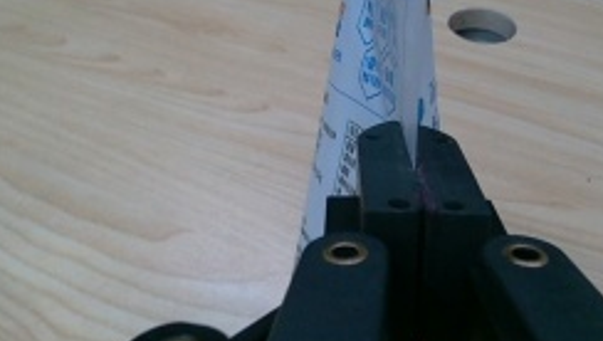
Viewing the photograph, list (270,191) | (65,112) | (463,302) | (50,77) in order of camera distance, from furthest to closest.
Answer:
(50,77)
(65,112)
(270,191)
(463,302)

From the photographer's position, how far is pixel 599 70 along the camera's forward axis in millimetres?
334

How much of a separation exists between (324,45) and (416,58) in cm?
27.5

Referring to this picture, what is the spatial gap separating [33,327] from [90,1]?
0.280 metres

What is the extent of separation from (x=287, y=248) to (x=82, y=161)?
0.128 m

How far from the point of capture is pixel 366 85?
13.4cm

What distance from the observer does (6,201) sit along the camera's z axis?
0.286 m

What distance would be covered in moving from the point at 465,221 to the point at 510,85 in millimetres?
282

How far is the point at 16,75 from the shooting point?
0.365m

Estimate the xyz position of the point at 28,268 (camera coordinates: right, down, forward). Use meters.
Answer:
(-0.121, 0.044, 0.256)

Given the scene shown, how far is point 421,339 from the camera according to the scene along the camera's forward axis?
84 mm

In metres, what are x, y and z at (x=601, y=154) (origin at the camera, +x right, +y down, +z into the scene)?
(0.167, -0.009, 0.282)

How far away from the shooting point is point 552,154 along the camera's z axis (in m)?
0.284

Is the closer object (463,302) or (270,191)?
(463,302)

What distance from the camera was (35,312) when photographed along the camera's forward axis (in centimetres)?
24.0

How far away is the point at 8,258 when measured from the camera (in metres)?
0.261

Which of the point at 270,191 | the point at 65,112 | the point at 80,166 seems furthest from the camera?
the point at 65,112

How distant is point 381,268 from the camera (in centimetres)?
7.0

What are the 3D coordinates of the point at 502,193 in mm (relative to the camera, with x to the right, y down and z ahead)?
(103, 12, 267)

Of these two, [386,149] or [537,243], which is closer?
[537,243]

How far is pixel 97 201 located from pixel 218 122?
3.09 inches

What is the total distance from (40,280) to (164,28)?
0.210 metres

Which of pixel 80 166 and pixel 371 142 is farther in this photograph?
pixel 80 166
